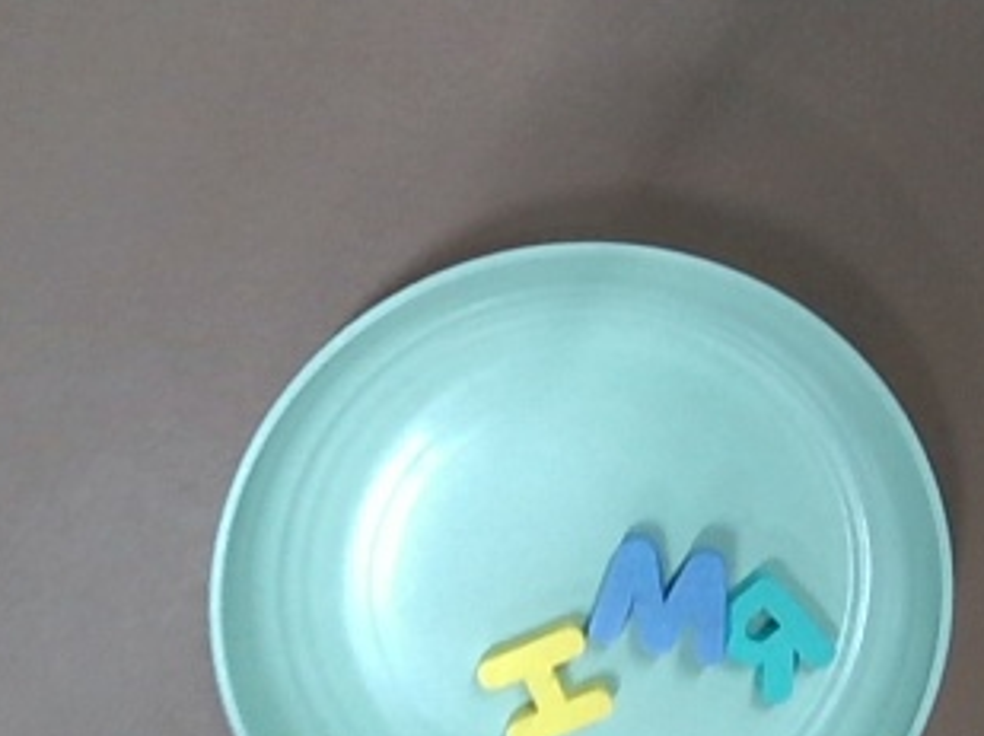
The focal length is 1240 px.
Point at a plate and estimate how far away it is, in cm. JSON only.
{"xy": [539, 409], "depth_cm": 34.0}
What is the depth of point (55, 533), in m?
0.34
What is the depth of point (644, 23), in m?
0.33
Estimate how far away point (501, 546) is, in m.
0.35
